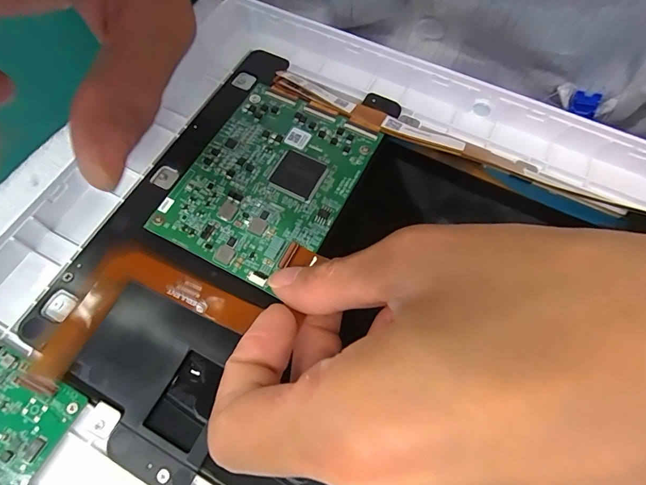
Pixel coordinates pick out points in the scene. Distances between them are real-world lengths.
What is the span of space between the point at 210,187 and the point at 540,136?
164 millimetres

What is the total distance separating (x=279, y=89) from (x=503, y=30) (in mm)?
130

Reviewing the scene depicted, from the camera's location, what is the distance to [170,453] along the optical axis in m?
0.137

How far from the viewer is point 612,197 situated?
0.647 ft

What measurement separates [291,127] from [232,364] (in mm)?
119

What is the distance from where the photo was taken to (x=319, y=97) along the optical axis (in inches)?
8.06

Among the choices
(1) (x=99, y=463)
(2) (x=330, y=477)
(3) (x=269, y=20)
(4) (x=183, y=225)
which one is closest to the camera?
(2) (x=330, y=477)

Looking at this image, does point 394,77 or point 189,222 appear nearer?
point 189,222

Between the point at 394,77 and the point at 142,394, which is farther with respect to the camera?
the point at 394,77

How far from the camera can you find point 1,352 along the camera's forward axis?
148 millimetres

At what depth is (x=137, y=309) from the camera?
15.6cm

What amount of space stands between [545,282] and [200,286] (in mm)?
122

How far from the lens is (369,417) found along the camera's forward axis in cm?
7.9

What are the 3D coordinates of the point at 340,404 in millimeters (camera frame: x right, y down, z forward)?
(3, 33, 83)

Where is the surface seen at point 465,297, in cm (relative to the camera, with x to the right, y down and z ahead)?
(3.2, 1.2, 9.3)

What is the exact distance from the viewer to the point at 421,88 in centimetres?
21.6

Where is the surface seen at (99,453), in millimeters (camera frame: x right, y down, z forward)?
(-78, 74, 139)

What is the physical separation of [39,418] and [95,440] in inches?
0.87

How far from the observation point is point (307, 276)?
0.457ft

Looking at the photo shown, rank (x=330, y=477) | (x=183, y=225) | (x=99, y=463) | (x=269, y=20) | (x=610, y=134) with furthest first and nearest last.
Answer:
(x=269, y=20) → (x=610, y=134) → (x=183, y=225) → (x=99, y=463) → (x=330, y=477)

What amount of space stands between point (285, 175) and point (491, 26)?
0.150 metres

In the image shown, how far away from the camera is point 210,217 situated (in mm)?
171
